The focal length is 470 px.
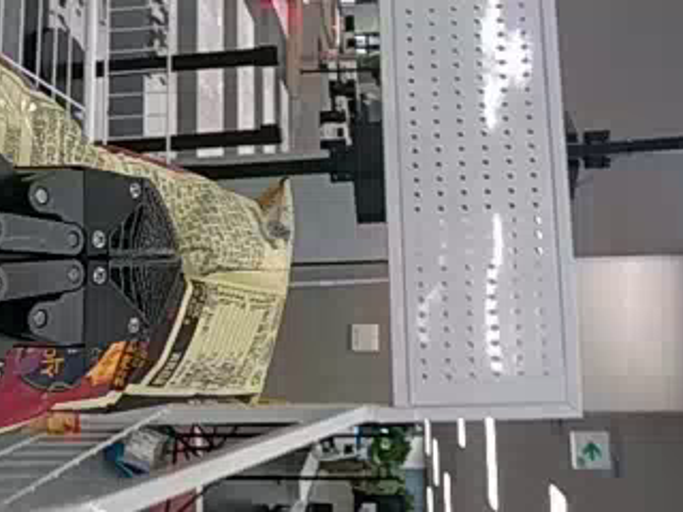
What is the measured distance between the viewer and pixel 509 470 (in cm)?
309.3

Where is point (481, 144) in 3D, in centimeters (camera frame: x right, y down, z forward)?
(15.5, -12.4, 51.4)

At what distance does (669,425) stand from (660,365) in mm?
588

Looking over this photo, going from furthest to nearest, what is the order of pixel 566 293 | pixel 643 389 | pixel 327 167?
1. pixel 643 389
2. pixel 327 167
3. pixel 566 293

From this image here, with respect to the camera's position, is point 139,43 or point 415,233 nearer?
point 415,233

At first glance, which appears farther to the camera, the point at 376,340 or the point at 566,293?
the point at 376,340

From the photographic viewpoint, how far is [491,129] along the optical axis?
0.52 m

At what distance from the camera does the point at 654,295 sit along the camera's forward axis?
207.2cm

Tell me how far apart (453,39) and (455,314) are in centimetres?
31.3

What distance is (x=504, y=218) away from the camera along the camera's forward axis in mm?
500

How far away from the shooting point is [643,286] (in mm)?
2081

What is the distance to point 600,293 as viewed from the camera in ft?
6.88

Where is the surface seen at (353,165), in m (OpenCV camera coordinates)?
(0.036, -0.281, 1.437)

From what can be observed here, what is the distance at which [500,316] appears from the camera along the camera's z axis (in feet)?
1.58

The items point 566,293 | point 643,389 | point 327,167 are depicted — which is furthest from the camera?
point 643,389

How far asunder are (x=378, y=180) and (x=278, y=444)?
118.1cm

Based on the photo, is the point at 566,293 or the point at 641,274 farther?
the point at 641,274

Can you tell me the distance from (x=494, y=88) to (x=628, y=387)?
2029 mm

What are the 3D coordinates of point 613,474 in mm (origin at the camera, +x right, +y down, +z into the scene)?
(1699, 1368, 2896)

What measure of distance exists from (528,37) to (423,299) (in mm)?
326

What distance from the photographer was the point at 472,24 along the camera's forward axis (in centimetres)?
53.0

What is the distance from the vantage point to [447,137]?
1.692 ft

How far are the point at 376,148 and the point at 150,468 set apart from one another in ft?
5.83
